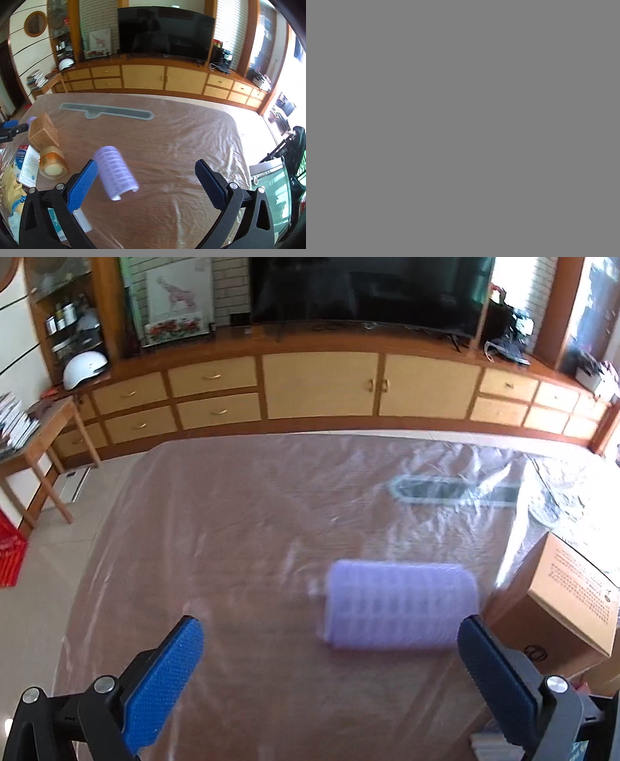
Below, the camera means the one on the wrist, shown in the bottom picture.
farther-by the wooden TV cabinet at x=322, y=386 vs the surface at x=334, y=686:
1306 millimeters
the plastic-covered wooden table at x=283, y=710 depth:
118 millimeters
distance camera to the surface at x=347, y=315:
1345 millimeters
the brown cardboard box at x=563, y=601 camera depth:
93 millimeters
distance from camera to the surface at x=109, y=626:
143 millimeters
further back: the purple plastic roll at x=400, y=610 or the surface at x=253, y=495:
The surface at x=253, y=495
